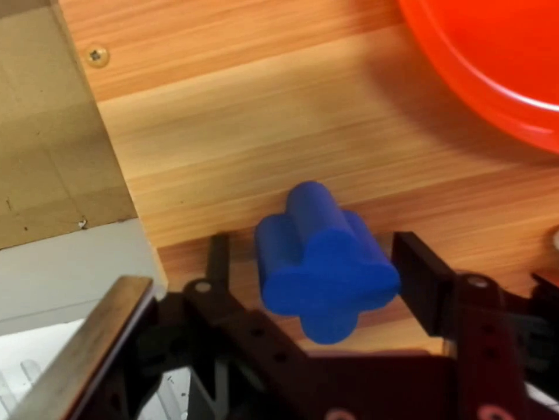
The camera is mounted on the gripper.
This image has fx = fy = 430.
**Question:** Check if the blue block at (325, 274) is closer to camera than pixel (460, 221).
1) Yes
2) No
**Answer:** 1

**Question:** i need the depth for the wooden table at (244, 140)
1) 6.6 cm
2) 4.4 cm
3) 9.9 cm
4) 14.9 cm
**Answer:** 4

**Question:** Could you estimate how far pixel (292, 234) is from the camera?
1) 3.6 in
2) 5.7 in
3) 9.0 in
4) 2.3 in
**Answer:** 2

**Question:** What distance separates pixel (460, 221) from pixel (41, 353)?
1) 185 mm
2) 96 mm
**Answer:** 1

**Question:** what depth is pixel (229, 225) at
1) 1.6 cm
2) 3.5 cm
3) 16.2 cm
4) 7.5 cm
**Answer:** 3

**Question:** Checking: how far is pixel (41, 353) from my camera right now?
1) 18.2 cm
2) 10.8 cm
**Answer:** 1

